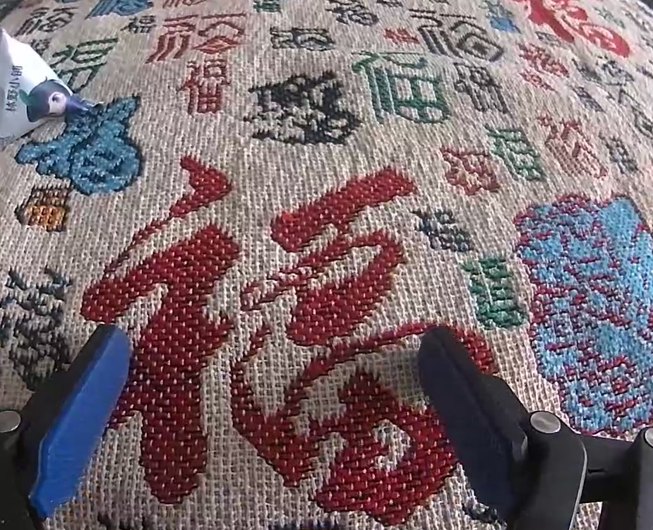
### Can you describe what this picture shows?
A gripper with two dark fingers, one with a blue inner face, is over a beige woven cloth patterned with red, blue, green and black Chinese-style characters, with part of a white packet at the upper left.

### Camera-to-white triangular packet @ column 15, row 96 range, in mm? Format: JSON
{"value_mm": 132}

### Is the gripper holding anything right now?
No, nothing between its fingers

### Depth check: which is nearer the camera, point column 229, row 7 or point column 111, row 208? Format: JSON
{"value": "point column 111, row 208"}

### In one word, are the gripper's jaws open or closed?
Open

### In this picture, how far from the camera is point column 579, row 337, in mm? Format: JSON
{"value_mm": 129}

